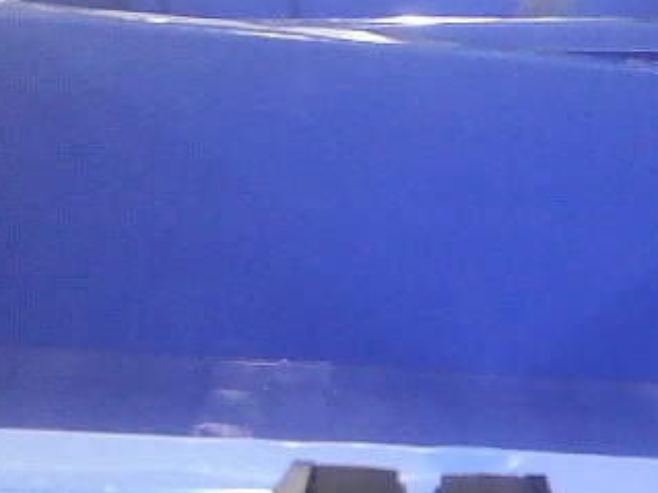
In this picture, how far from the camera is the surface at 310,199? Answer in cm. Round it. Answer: 48
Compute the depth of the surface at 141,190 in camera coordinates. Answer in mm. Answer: 490
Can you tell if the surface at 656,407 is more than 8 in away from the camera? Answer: yes
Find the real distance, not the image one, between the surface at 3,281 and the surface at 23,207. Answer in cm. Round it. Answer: 4
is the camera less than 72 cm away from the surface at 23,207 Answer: yes
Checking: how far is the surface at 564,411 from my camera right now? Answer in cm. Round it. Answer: 48
